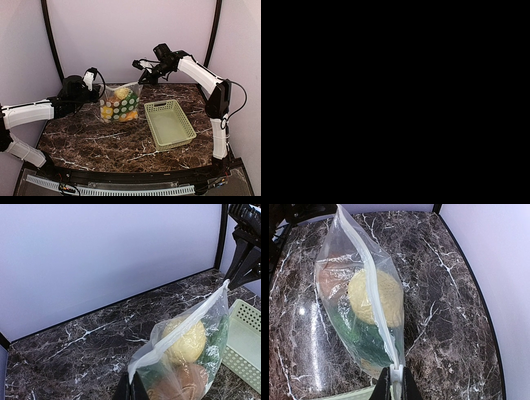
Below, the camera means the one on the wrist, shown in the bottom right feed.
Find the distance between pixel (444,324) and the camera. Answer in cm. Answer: Approximately 35.6 cm.
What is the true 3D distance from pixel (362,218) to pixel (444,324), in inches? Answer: Approximately 20.1 in.
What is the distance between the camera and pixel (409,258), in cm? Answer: Approximately 43.2 cm.
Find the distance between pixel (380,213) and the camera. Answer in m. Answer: Approximately 0.525 m.
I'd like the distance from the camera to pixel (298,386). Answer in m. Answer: Approximately 0.255 m.
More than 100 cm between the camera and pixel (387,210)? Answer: No.
